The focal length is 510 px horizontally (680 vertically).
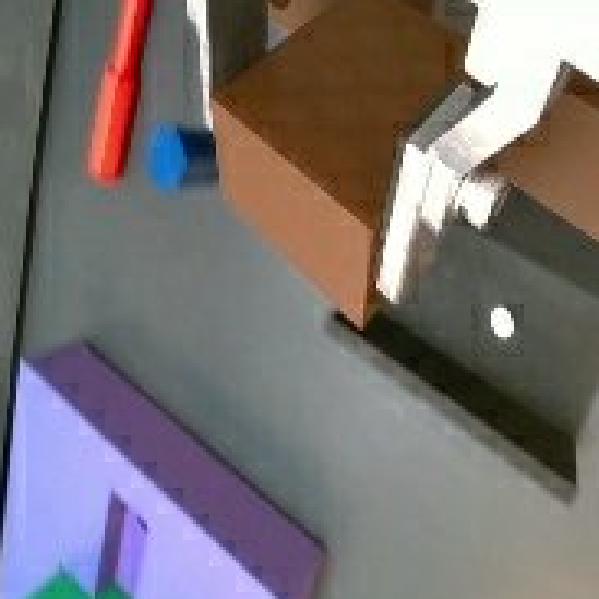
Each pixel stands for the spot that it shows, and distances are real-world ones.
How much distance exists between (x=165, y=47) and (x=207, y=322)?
141mm

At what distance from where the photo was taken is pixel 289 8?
9.05 inches

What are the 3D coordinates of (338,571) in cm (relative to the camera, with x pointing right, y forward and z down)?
(2.5, 33.0, 13.0)

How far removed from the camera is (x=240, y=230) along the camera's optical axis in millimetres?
329

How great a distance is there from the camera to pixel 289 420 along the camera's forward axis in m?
0.331

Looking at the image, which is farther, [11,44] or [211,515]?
[11,44]

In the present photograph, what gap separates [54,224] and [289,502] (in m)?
0.251

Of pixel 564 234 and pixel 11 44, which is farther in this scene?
pixel 11 44

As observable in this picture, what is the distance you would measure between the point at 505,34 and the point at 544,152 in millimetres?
88

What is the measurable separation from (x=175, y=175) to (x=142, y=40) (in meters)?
0.157

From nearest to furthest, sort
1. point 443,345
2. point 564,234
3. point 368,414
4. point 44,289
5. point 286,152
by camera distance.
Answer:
point 286,152, point 564,234, point 443,345, point 368,414, point 44,289

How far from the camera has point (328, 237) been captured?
0.147 meters

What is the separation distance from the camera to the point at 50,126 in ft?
1.289

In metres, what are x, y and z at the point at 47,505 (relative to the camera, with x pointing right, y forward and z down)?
(-0.185, 0.369, 0.114)

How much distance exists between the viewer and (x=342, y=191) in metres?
0.140

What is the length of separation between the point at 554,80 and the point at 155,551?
0.306 metres

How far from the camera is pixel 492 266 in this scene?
0.258 m

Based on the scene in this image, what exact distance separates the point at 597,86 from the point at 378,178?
7.9cm

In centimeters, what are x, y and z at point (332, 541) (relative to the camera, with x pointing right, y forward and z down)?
(2.0, 32.9, 11.5)

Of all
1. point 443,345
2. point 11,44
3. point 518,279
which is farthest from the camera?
point 11,44

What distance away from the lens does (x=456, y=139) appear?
111mm

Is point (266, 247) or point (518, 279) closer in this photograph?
point (518, 279)

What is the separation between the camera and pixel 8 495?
39.1cm
